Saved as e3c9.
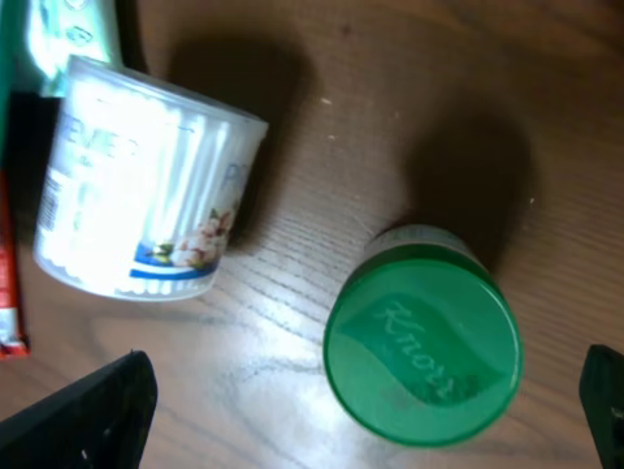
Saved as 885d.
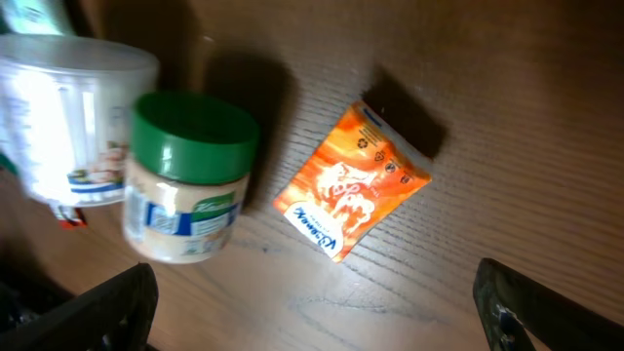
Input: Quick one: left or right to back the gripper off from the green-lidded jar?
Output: Right
